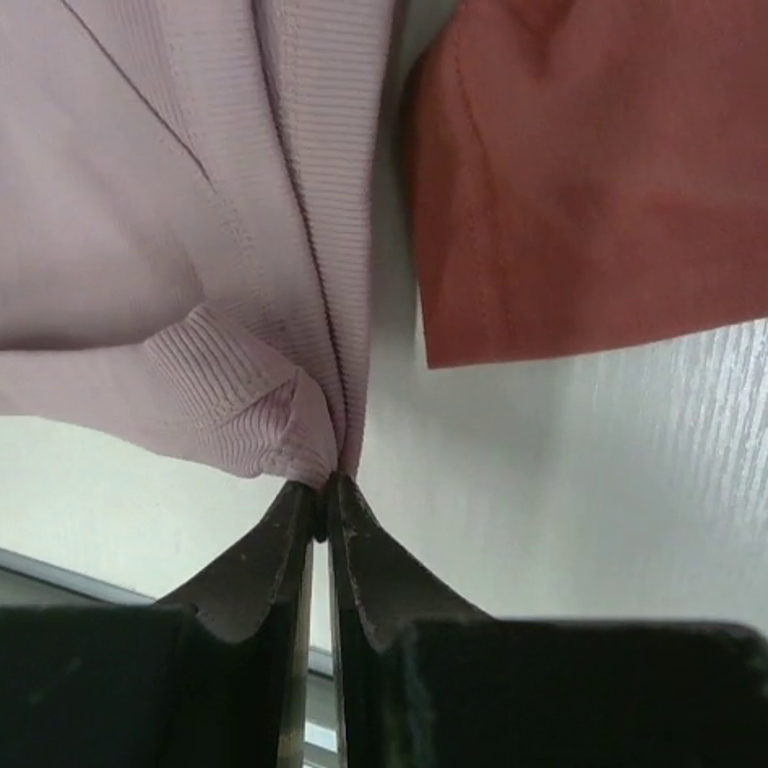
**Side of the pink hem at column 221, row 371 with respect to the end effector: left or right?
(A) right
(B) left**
(B) left

